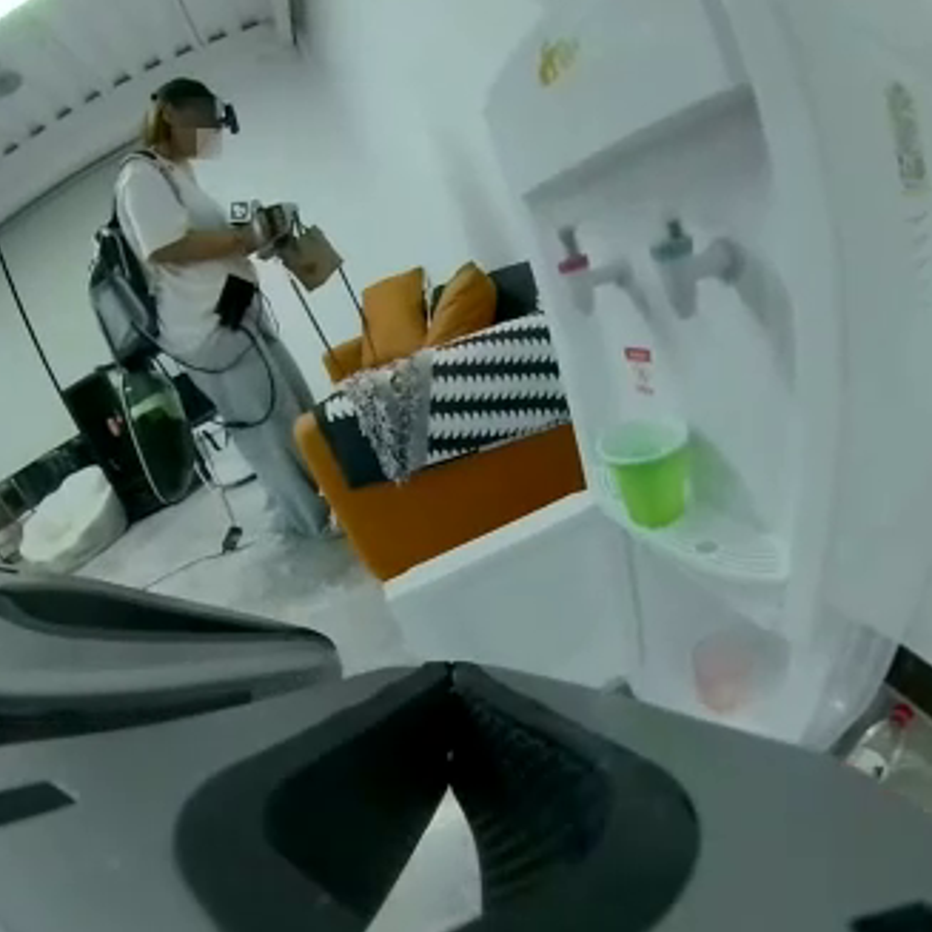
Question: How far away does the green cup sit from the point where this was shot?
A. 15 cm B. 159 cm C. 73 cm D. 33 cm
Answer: D

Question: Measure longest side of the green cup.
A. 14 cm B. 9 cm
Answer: B

